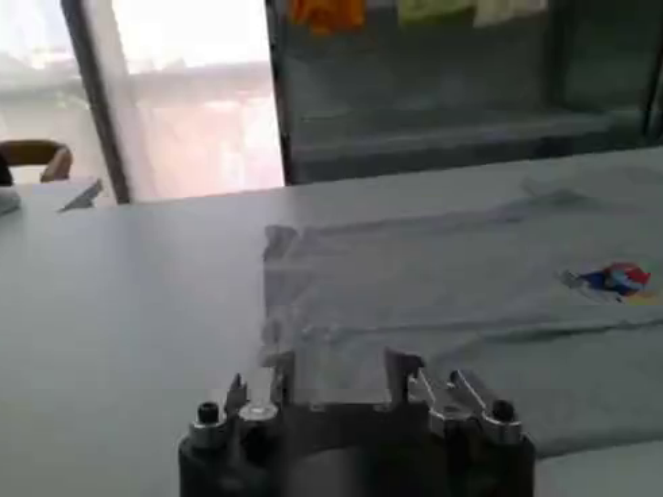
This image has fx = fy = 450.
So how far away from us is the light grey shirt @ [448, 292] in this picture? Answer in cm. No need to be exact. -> Its depth is about 38 cm.
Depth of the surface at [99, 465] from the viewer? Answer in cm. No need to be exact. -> Its depth is about 24 cm.
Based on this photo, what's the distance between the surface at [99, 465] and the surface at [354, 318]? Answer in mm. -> About 197 mm, straight-line.
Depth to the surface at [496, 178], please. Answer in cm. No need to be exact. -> 65 cm.
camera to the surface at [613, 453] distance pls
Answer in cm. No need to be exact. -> Approximately 23 cm.
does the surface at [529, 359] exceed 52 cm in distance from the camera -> no
